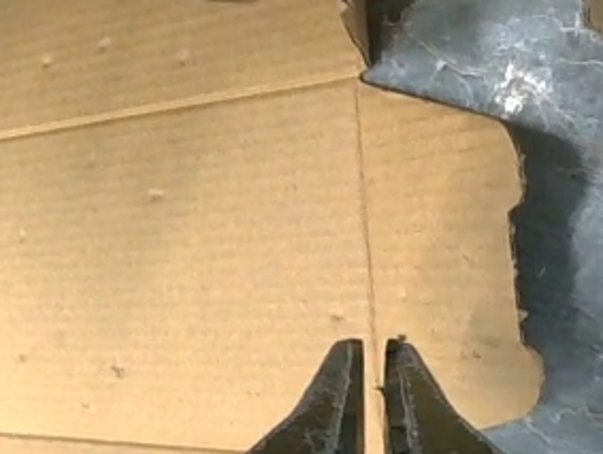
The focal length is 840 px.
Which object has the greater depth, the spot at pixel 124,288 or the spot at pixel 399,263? The spot at pixel 124,288 is further away.
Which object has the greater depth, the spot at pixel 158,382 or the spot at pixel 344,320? The spot at pixel 158,382 is further away.
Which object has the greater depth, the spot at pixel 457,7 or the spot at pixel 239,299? The spot at pixel 239,299 is further away.
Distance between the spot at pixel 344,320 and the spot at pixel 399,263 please Close to 21 millimeters.
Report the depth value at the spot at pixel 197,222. Depth: 221 millimeters.
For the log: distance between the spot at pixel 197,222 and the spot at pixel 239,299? approx 24 millimeters
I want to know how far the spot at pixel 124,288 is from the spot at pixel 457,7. Around 118 millimeters.
